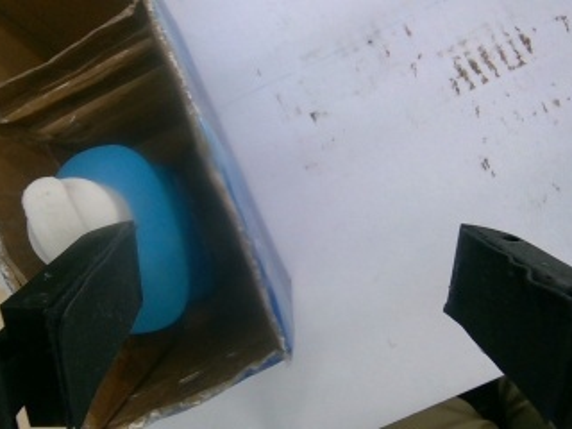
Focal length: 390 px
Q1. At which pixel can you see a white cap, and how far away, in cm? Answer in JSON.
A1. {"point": [75, 213], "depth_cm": 11.8}

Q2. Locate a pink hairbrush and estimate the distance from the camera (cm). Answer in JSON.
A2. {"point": null, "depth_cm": null}

